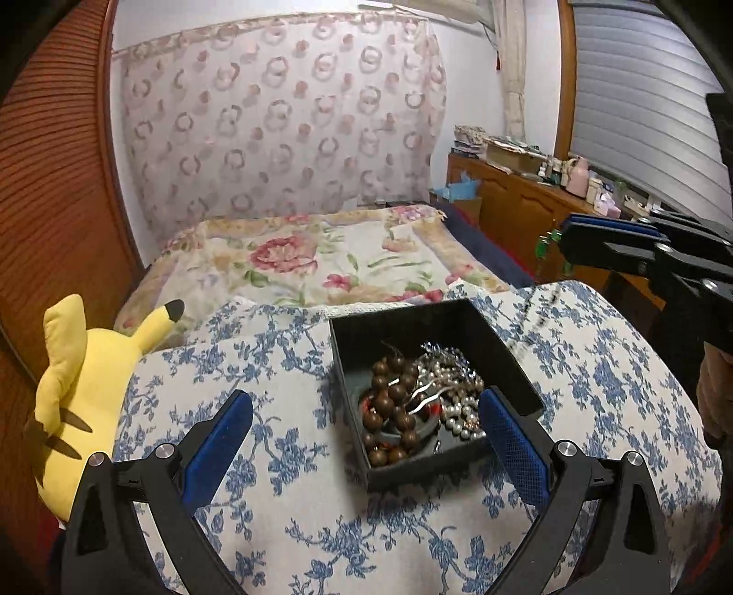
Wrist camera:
Query: Compute the depth of the wooden dresser at (526, 206) in camera coordinates.
Result: 1.38m from the camera.
Query: Which has the lower depth value, the flowered bedspread at (320, 256) or the black open box at (501, 350)?
Result: Pretty sure it's the black open box.
Query: Distance of the spot at (296, 142) from the lens?
Result: Roughly 1.61m from the viewpoint.
Query: What is the distance between the camera and the spot at (272, 533)?
Result: About 0.14m.
